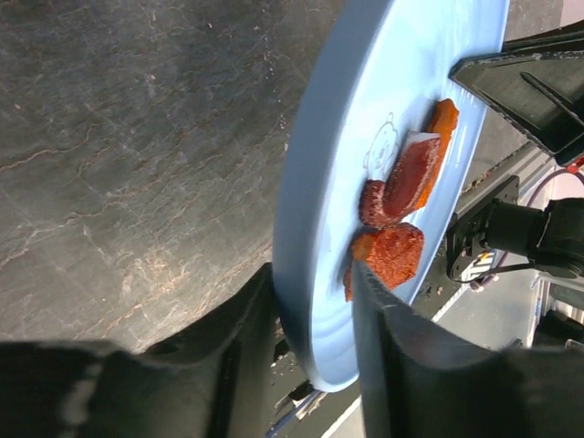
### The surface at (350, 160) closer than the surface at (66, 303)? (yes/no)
Yes.

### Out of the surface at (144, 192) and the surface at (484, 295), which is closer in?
surface at (144, 192)

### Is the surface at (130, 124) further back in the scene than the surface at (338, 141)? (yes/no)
Yes.

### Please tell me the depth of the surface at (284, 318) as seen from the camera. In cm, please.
11.7

